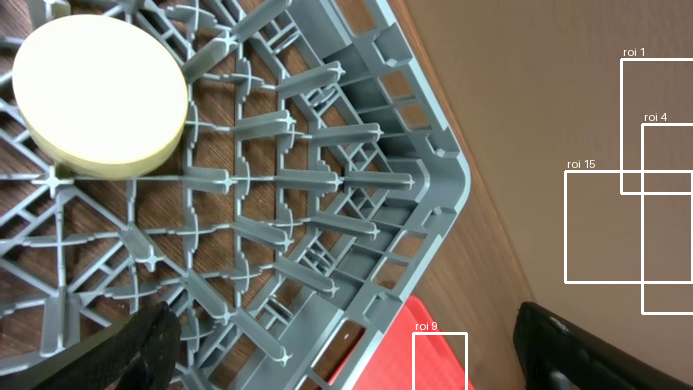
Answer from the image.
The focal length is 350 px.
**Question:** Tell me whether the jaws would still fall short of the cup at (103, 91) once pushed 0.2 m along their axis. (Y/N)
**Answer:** N

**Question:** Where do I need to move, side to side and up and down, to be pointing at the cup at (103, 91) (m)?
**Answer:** 0.095 m to the left, then 0.049 m up

